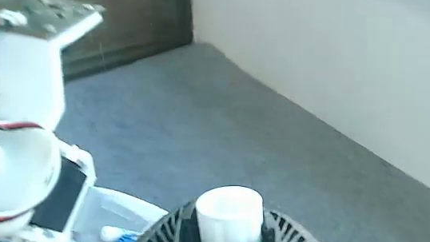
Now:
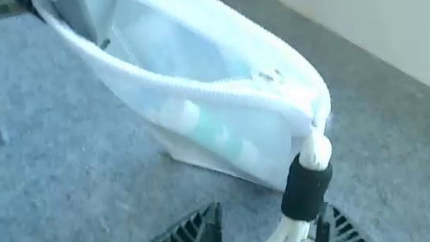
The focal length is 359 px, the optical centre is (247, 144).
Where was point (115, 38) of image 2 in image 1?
[95, 214]
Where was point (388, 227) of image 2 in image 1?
out of view
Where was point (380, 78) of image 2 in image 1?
[321, 143]
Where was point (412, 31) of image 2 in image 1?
[343, 102]
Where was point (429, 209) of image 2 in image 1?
out of view
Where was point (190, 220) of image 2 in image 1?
on the gripper
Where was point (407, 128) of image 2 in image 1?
[342, 193]
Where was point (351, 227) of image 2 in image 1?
on the gripper
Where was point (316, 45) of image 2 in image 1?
[267, 113]
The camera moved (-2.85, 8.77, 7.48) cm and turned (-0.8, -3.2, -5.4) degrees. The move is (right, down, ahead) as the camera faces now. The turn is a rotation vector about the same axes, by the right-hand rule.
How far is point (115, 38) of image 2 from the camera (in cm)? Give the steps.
In image 1: (95, 214)
Lens distortion: small
Without the rotation = (95, 214) rotated by (0.8, 3.2, 5.4) degrees = (113, 194)
Parallax in y = 194 - 38 = 156 px
Pixels from centre = 194 - 144 = 50 px
Depth = (focal length * move down - pixels from centre * move ahead) / parallax = (359 * 8.77 - 50 * 7.48) / 156 = (3148.43 - 374) / 156 = 2774.43 / 156 = 17.8 cm
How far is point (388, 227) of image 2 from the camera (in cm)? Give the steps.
In image 1: out of view, so can't triangulate
Estimated depth ~ 29.6 cm
